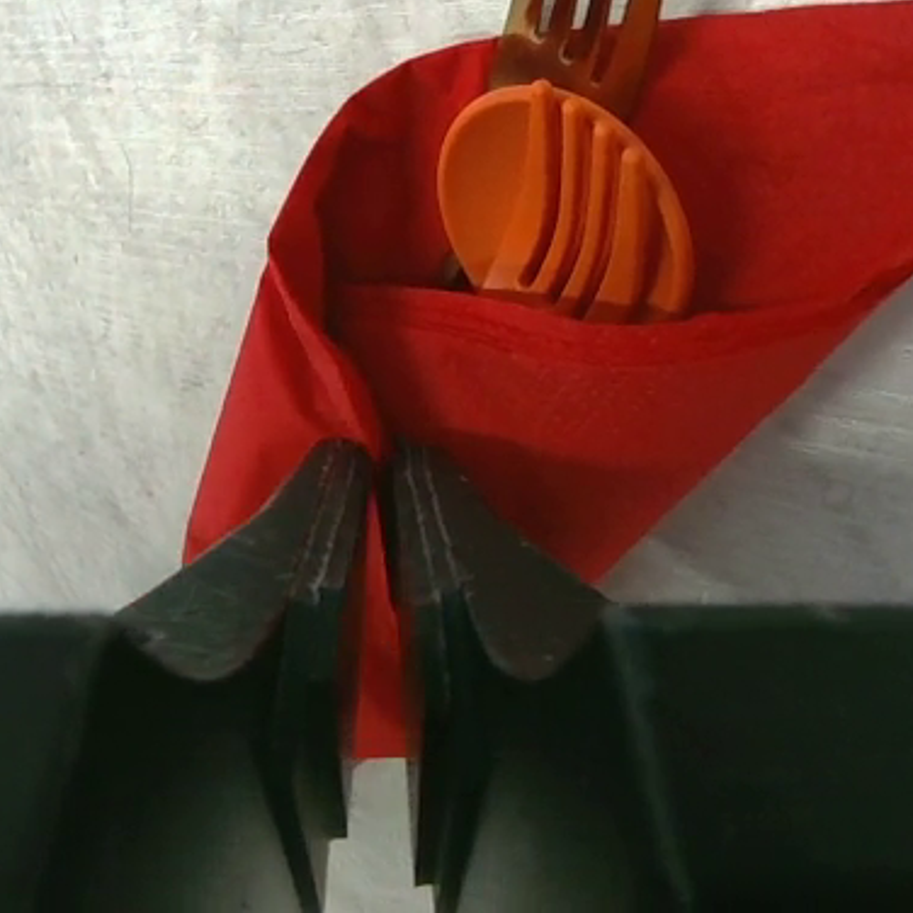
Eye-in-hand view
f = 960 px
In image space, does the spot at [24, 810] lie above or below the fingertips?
below

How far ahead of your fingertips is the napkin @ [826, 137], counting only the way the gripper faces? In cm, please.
0.6 cm

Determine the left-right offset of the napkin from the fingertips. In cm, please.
right 5.4 cm

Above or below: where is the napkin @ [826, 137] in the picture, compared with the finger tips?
above

